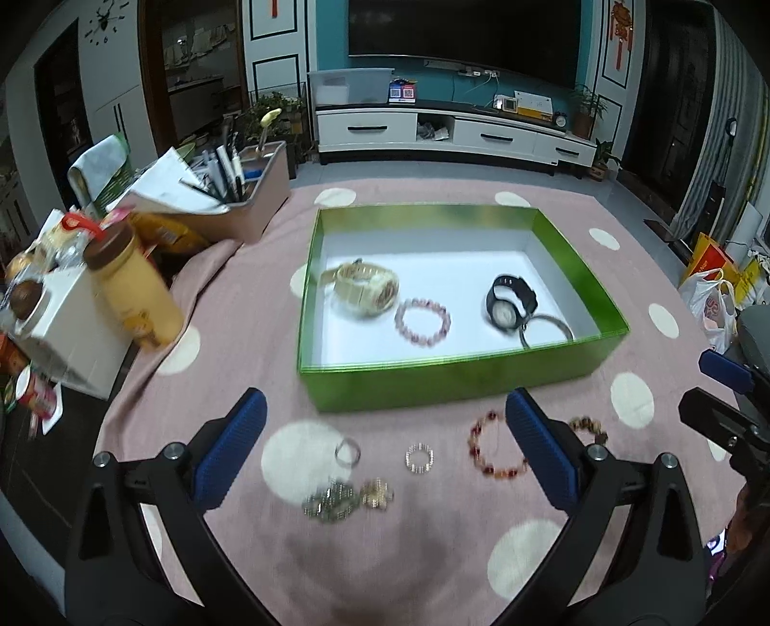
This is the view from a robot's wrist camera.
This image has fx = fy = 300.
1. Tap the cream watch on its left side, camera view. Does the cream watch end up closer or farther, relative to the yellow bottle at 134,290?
farther
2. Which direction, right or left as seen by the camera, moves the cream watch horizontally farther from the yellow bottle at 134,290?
right
